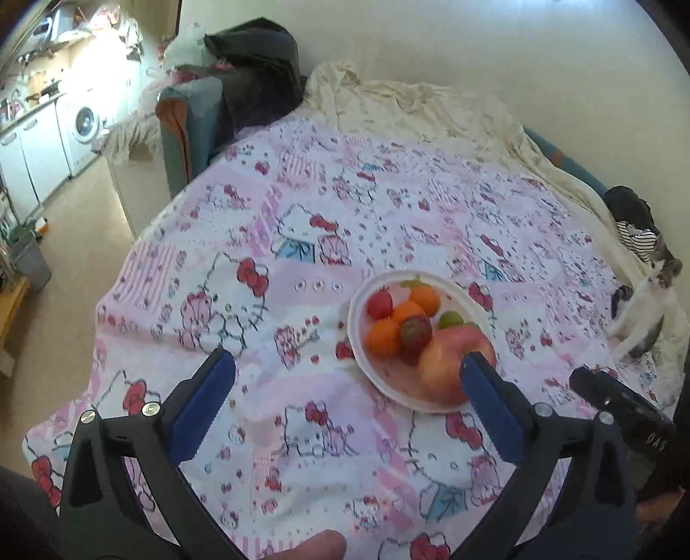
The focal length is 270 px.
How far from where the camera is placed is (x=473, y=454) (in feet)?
0.684

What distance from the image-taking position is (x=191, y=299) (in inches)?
10.23

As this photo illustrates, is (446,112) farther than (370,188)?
Yes

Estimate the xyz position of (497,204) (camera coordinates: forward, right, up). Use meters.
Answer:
(0.589, 0.389, 0.187)

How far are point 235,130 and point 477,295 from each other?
0.570 m

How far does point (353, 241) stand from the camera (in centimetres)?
38.9

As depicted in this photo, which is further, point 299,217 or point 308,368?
point 299,217

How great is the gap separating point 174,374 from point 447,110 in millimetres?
1493

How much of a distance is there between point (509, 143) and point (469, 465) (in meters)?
1.434

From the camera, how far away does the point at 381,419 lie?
23.4 cm

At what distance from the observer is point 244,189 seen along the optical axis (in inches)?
15.14

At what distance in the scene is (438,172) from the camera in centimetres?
63.4

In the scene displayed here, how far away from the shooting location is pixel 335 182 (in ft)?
1.619

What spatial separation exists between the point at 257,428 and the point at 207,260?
199 millimetres

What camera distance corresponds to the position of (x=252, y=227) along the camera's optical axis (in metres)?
0.339

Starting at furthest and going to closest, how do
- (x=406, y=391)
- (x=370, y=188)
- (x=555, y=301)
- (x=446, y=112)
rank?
(x=446, y=112), (x=370, y=188), (x=555, y=301), (x=406, y=391)

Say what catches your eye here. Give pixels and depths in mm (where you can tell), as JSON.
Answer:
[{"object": "cloth", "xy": [301, 224], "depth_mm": 393}, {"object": "cat", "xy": [642, 310]}, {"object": "cream sheet", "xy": [410, 103], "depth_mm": 1134}, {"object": "large red apple", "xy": [448, 366], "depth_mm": 219}, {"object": "white plate", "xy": [357, 340], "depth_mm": 274}]

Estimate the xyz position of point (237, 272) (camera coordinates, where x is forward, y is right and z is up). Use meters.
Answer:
(0.292, -0.128, 0.004)
